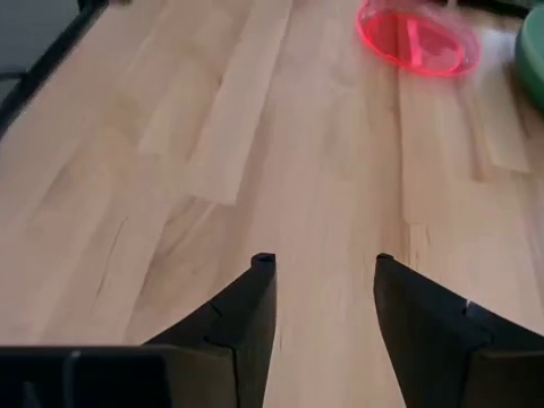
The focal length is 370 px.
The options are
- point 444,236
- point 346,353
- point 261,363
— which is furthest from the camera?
point 444,236

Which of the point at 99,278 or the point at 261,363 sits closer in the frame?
the point at 261,363

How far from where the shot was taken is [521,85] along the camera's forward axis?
1.386 ft

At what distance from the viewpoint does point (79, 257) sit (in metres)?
0.255

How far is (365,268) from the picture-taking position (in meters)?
0.272

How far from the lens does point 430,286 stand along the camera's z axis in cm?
8.2

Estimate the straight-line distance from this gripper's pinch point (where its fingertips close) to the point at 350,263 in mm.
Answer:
172

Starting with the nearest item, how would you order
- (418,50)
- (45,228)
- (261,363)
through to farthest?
(261,363) → (45,228) → (418,50)

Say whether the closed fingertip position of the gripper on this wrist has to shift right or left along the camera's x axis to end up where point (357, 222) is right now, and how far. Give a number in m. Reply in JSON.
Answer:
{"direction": "right", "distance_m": 0.052}

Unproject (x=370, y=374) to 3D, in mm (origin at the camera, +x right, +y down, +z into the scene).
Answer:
(63, 109, 230)

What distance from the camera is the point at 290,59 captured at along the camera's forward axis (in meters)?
0.400

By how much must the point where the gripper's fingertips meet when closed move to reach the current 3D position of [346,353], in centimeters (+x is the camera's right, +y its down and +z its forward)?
(3.1, 7.8, 12.8)

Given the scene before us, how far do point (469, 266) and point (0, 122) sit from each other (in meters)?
0.391

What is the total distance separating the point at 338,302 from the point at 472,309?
0.191 meters

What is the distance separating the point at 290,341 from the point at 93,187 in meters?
0.186

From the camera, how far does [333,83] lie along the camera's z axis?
38.5cm

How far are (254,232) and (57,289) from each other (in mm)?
133

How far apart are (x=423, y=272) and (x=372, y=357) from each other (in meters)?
0.080

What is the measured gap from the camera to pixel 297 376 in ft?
0.741

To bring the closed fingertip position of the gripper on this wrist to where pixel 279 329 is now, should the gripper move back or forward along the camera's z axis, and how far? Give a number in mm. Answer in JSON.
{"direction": "forward", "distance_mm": 133}

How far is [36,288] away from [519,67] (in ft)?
1.684

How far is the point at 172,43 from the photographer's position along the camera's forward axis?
39.2 centimetres

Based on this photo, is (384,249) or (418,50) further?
(418,50)

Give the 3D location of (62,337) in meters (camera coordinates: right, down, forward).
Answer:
(-0.124, 0.080, 0.226)

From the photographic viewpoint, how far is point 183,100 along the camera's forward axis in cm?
34.9

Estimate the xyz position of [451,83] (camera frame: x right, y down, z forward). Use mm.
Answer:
(207, -139, 409)
